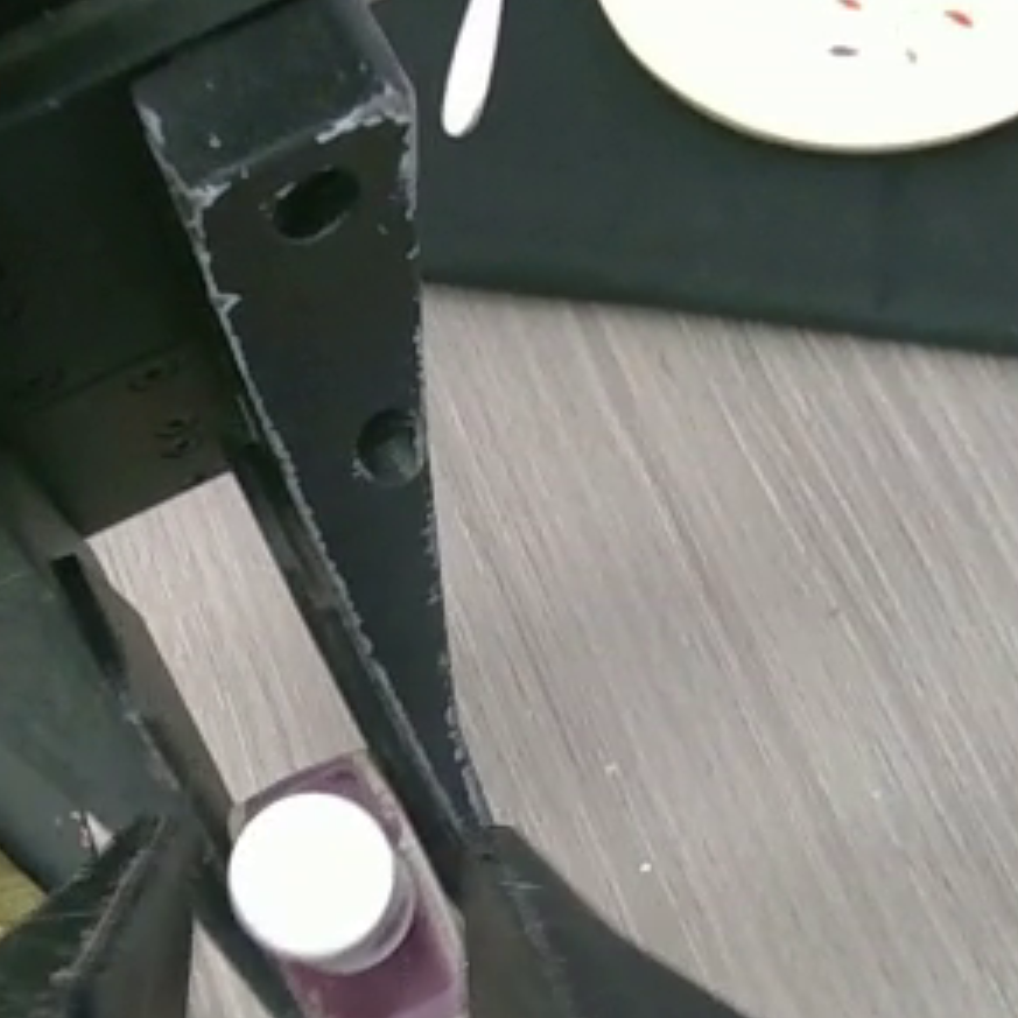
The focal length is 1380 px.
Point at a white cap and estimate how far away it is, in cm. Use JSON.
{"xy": [316, 883], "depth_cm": 12.7}
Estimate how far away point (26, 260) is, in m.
0.13
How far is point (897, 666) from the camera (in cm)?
44.8
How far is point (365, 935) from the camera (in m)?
0.13
